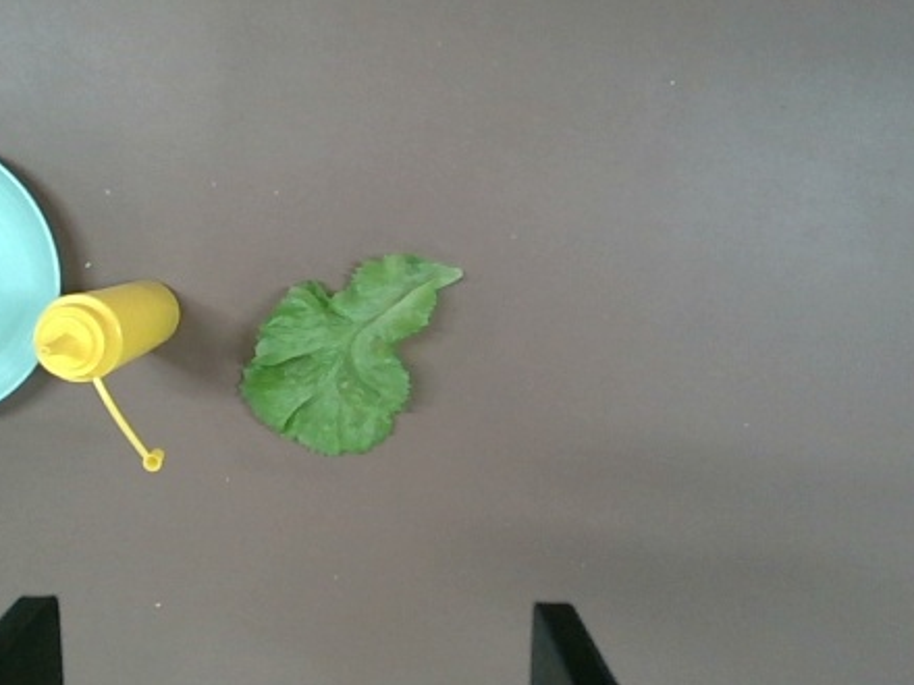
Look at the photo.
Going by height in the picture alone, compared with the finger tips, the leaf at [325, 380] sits higher.
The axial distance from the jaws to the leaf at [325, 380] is 0.40 m.
